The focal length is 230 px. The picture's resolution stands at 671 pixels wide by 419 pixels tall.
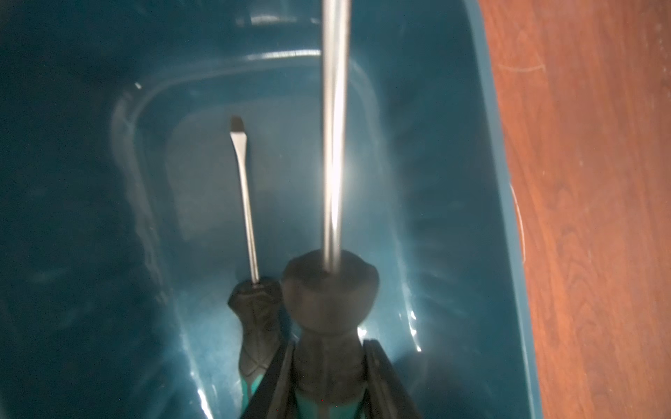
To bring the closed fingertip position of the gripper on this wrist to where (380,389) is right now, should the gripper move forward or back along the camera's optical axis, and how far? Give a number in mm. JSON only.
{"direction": "back", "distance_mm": 29}

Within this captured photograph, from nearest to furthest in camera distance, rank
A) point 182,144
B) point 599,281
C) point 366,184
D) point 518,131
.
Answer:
point 182,144 < point 366,184 < point 518,131 < point 599,281

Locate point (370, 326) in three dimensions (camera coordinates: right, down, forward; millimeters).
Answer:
(24, 66, 146)

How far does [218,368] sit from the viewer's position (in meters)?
0.128

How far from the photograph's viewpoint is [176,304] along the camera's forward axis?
122 mm

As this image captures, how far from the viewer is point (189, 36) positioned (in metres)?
0.108

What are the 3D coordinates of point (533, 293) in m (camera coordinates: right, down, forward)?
(0.150, 0.055, 0.174)

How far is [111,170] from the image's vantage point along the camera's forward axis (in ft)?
0.350

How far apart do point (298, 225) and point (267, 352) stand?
6.0 centimetres

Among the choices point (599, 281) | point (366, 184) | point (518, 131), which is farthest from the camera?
point (599, 281)

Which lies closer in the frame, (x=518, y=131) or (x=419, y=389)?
(x=419, y=389)

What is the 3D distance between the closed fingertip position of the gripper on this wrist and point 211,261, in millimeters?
74

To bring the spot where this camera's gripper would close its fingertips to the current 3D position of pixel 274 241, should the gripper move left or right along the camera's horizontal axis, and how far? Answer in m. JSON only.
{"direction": "left", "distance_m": 0.031}

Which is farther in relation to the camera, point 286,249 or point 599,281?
point 599,281

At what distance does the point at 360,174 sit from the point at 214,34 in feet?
0.324

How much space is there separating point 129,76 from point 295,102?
0.074 m

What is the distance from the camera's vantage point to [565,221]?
0.176 m

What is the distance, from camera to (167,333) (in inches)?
4.77

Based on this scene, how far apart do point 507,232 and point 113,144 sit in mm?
172

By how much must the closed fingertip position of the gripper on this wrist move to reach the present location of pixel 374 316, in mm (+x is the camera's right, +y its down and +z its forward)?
(27, 10, 51)

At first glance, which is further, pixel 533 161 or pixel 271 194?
pixel 533 161

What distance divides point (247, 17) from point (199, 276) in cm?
12.4

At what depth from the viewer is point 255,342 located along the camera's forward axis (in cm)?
11.1

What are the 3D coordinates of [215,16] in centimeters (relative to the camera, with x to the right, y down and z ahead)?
(-5.4, -8.6, 10.9)

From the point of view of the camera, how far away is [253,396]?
6.5 centimetres

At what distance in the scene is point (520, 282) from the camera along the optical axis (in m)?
0.096
